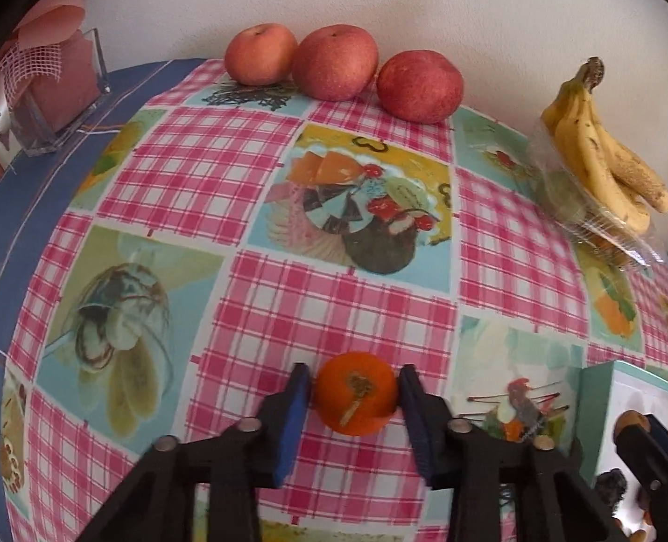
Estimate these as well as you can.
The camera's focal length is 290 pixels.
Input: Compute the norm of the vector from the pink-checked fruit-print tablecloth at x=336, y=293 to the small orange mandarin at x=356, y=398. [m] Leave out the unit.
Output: 0.057
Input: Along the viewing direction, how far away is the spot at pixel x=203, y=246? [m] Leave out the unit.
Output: 0.142
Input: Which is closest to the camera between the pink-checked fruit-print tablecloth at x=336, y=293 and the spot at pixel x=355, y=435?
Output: spot at pixel x=355, y=435
